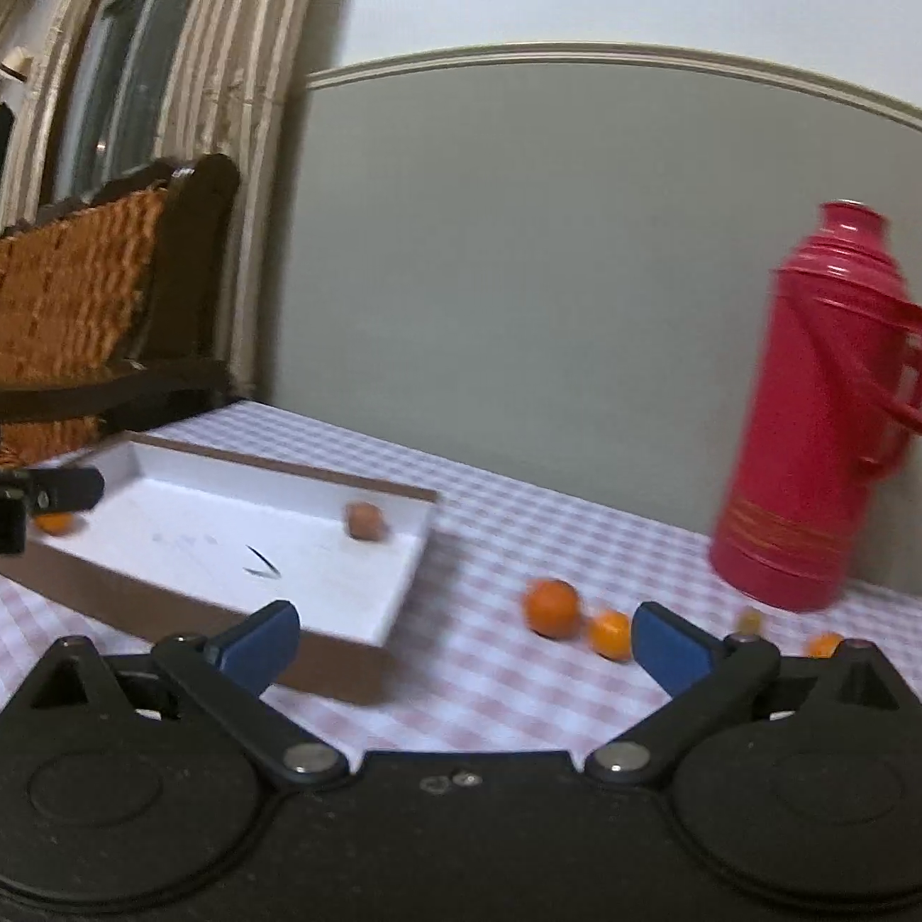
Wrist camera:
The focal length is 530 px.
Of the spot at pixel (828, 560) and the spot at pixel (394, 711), the spot at pixel (828, 560) is higher.
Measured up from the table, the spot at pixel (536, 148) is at four hundred millimetres.
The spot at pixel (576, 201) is three hundred thirty-four millimetres above the table.
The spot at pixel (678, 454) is sixty-nine millimetres above the table.
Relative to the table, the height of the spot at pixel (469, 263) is two hundred forty millimetres.
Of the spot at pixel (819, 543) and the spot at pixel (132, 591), the spot at pixel (132, 591) is lower.
